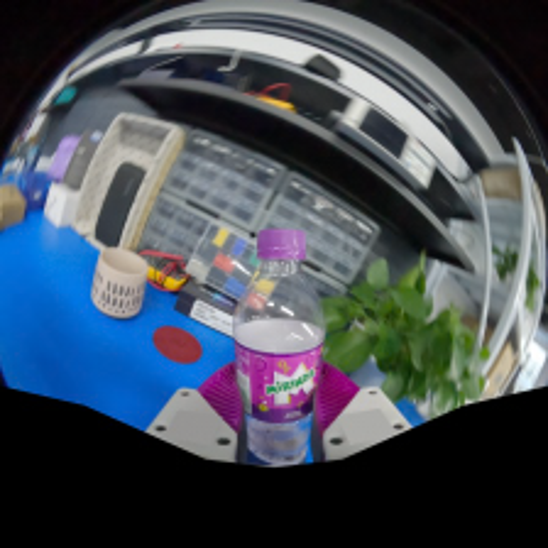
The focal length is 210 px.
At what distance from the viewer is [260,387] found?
0.341ft

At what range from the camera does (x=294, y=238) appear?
108mm

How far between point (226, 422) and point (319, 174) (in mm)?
667

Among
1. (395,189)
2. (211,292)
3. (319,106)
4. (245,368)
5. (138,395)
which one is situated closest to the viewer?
(245,368)

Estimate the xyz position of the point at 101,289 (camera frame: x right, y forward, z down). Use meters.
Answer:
(-0.259, 0.239, 0.025)

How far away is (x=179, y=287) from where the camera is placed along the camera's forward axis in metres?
0.456

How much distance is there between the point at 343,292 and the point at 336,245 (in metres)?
0.125

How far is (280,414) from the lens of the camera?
10.6cm

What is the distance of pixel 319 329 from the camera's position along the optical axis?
109 mm

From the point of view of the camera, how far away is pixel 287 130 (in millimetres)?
379

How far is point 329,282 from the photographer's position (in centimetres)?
54.3

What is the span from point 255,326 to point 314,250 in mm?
443

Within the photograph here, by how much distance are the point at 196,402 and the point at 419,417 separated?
2.173 ft

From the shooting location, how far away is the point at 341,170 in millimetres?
455

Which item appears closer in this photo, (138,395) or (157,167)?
(138,395)

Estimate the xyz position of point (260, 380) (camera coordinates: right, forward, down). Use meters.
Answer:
(-0.007, 0.103, 0.057)

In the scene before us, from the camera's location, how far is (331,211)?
501 millimetres

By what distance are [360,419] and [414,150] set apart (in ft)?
1.489

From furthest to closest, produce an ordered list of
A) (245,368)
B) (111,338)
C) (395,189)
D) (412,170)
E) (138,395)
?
1. (395,189)
2. (412,170)
3. (111,338)
4. (138,395)
5. (245,368)

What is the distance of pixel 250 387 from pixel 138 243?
21.36 inches

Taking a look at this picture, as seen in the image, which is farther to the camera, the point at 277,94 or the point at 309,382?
the point at 277,94

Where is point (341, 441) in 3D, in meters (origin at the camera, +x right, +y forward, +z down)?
(0.026, 0.061, 0.066)
